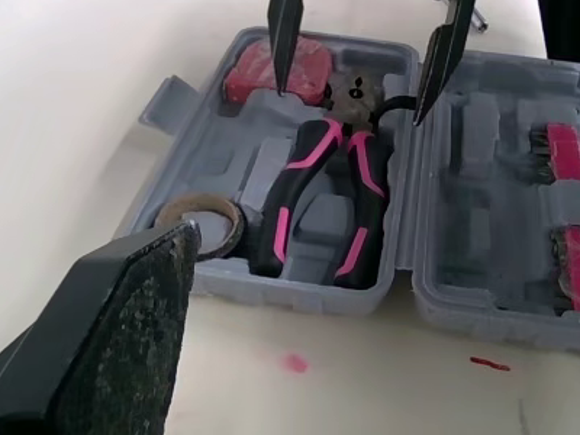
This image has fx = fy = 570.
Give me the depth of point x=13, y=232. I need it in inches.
Around 11.5 inches
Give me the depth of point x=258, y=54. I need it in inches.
Around 13.8 inches
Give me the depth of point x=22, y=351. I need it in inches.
Around 2.5 inches
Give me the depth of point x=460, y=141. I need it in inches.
Around 11.8 inches
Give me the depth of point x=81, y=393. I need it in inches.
Around 2.5 inches
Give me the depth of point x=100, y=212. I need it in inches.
Around 11.7 inches
